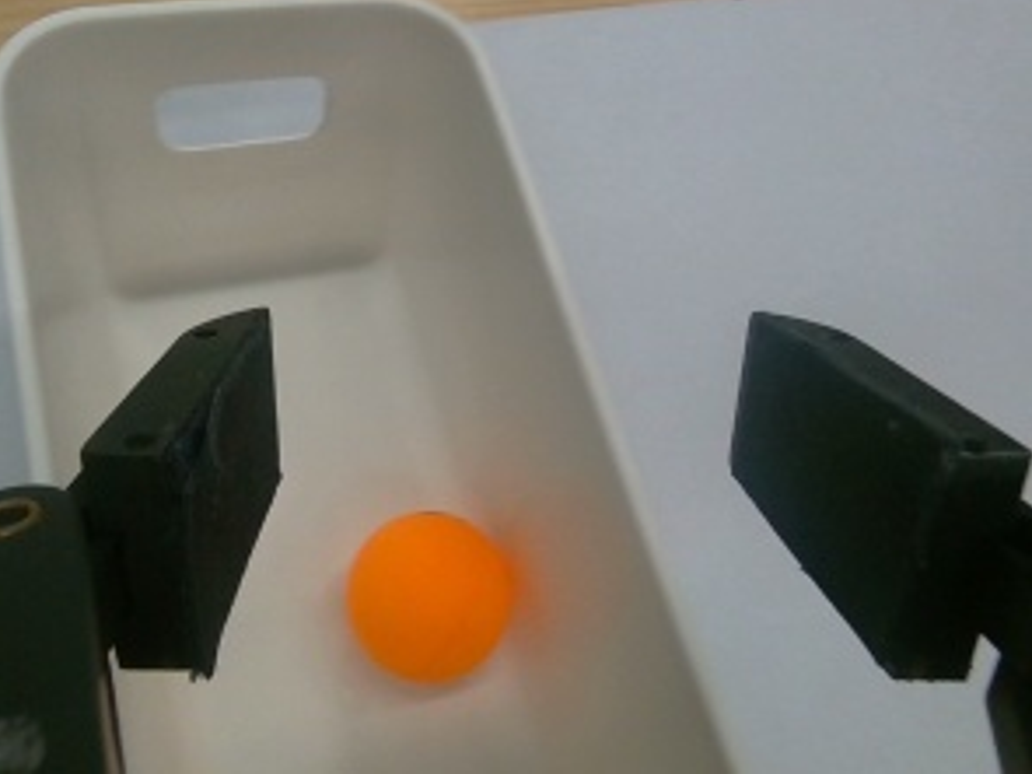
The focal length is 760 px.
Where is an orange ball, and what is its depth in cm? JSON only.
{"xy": [432, 572], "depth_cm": 19.6}
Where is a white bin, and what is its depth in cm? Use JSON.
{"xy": [362, 225], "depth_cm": 22.9}
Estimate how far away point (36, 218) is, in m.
0.152
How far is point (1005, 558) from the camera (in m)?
0.072
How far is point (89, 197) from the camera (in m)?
0.188
